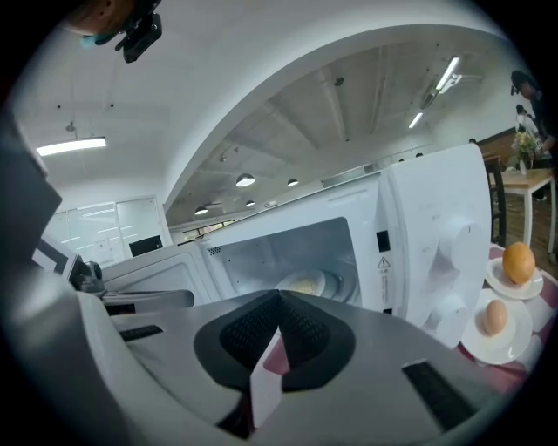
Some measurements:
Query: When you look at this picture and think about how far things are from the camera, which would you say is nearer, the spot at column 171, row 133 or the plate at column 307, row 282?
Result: The plate at column 307, row 282.
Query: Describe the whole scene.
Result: A wide fisheye view shows an open white microwave with a dish inside, seen past the gripper's jaws in the foreground. To the right, an egg and an orange round fruit sit on separate white plates on a pink and white cloth. Behind is a bright white room with ceiling lights, an arched opening, and a wooden table with flowers near a person at the right edge.
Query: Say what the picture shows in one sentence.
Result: A gripper faces an open white microwave with a dish inside, beside plates holding an egg and an orange fruit, in a bright white room.
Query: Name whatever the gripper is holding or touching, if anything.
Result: Nothing clearly visible in its grip
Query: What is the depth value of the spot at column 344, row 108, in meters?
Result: 2.38 m.
